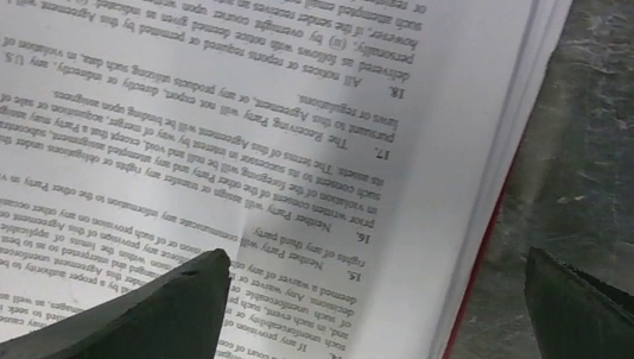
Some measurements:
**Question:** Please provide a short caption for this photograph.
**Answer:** A printed document with a red edge beneath it lies on a dark, mottled surface.

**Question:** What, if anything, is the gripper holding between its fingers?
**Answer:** Nothing appears to be held.

**Question:** From this vantage point, how far off is the surface at x=37, y=136 (cm)? Just the number.
**Answer:** 17.5

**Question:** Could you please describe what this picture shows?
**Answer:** The picture shows a close view of white pages bearing upside-down, numbered paragraphs of legal text, with a red edge along one side, a dark grey mottled surface beneath, and two dark gripper fingers at the bottom.

